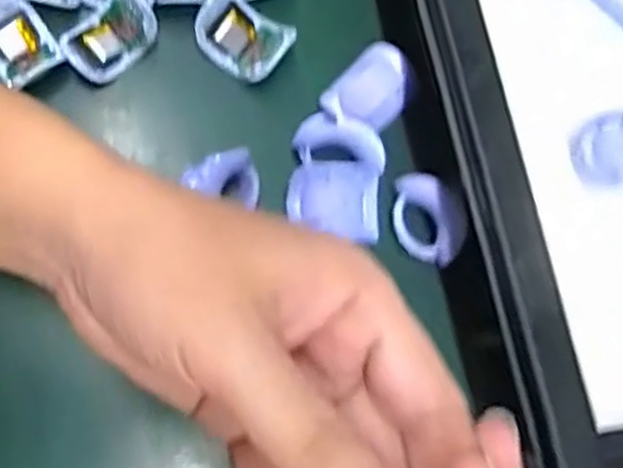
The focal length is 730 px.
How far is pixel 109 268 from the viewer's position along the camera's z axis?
21.1 centimetres

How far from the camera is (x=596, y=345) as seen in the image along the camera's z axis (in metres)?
0.35

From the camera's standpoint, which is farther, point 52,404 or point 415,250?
point 52,404

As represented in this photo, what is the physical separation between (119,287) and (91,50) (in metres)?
0.15

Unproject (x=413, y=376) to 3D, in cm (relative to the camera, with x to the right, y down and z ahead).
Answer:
(2.7, 4.0, 22.7)

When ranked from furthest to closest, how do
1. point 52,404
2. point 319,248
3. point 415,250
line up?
point 52,404, point 415,250, point 319,248

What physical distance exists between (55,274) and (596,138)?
0.752 feet

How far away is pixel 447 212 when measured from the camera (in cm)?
31.7

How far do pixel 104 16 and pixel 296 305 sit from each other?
181 millimetres

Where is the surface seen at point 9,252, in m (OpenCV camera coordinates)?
(-0.105, 0.007, 0.242)

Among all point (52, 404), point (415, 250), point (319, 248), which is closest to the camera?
point (319, 248)

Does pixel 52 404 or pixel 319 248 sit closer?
pixel 319 248

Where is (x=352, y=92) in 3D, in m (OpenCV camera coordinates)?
(0.016, -0.062, 0.324)

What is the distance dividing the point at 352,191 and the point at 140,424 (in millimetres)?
211

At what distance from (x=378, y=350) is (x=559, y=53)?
0.709 ft

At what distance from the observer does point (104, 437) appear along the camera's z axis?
429 millimetres

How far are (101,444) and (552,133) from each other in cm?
29.4

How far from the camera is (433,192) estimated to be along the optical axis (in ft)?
1.04

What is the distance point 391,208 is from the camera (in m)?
0.33

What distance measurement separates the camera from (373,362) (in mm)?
228

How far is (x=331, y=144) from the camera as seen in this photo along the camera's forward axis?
317 mm

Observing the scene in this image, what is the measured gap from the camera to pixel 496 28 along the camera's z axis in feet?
1.21
